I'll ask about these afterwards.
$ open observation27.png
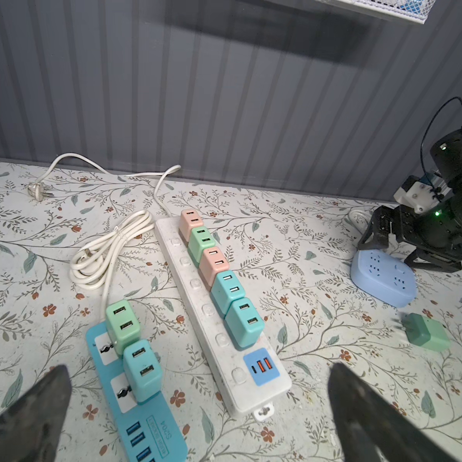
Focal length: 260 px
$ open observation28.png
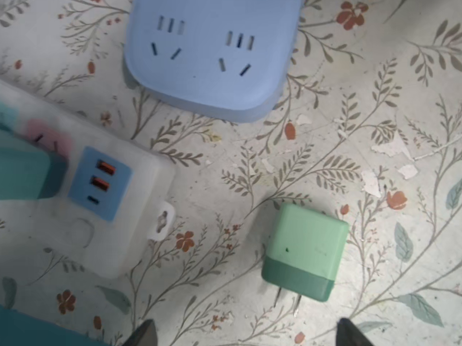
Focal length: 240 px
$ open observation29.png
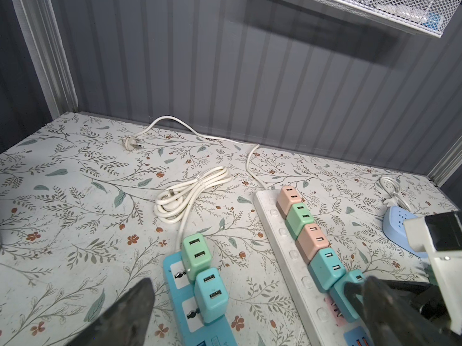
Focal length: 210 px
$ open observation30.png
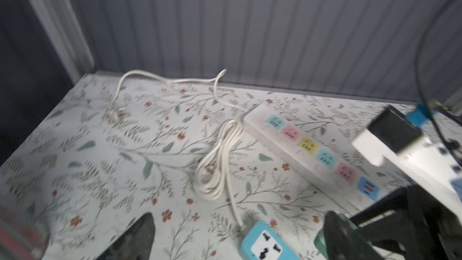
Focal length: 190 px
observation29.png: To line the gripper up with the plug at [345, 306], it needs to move 11.5 cm right.
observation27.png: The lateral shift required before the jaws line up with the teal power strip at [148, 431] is 4.6 cm left.
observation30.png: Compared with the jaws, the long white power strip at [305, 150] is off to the right.
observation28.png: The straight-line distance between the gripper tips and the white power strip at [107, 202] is 10.9 cm.
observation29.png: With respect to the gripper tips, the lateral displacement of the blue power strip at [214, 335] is 4.8 cm left.
